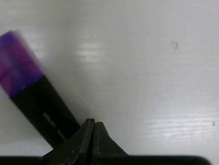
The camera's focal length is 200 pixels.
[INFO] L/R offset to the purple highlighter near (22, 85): 4 centimeters to the left
